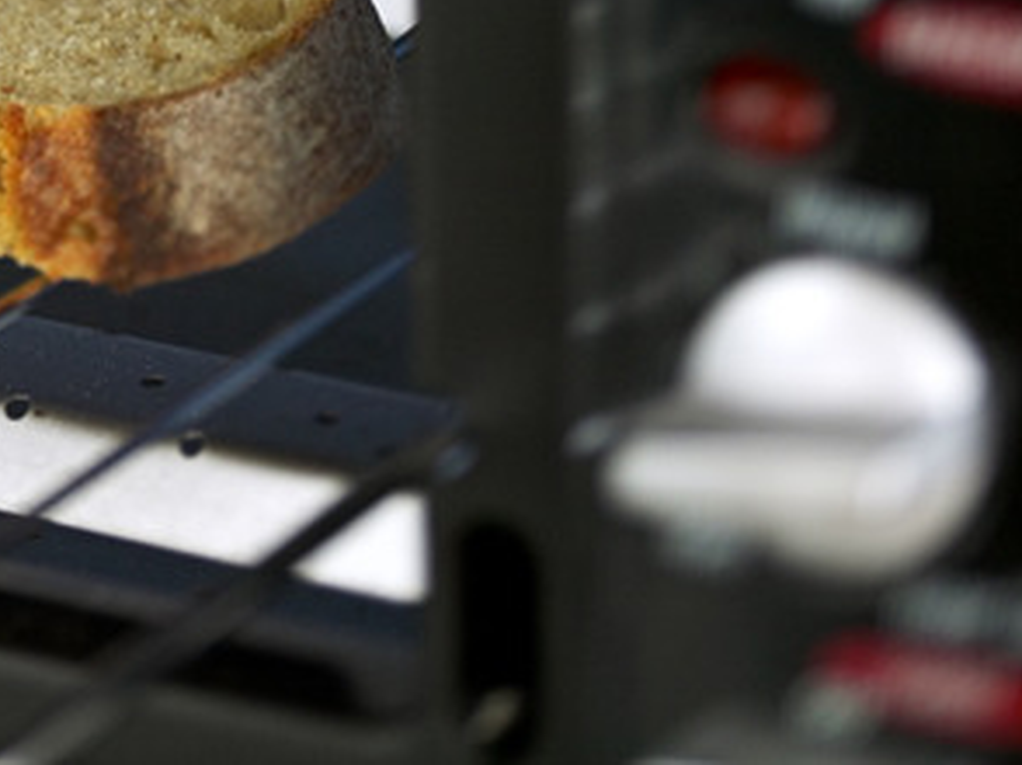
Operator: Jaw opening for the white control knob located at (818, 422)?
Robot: Around 1.3 inches, I'd say.
